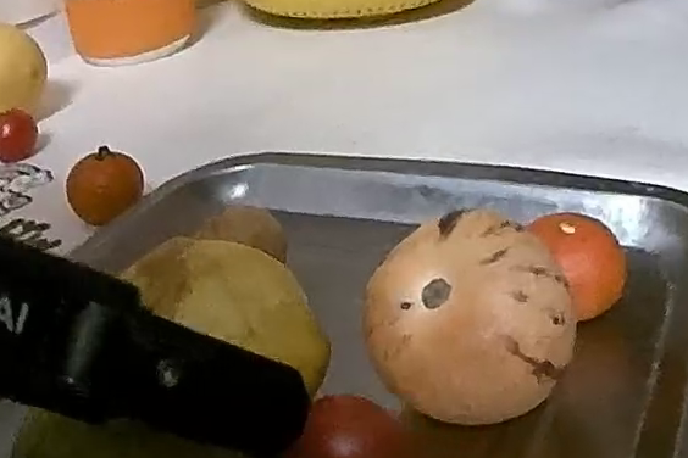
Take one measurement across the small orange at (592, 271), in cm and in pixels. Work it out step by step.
Physical span ≈ 3.0 cm
Edge pixels: (561, 213), (613, 308)
Apparent span = √((613 - 561)² + (308 - 213)²) = 108 px
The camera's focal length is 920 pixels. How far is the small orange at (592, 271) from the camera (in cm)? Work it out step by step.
Depth = focal length × physical span / apparent span = 920 × 3.0 / 108 = 25.6 cm
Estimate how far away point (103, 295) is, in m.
0.116
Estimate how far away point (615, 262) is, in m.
0.246
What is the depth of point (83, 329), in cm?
11.3
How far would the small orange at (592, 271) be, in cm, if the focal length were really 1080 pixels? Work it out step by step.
Depth = focal length × physical span / apparent span = 1080 × 3.0 / 108 = 30.0 cm
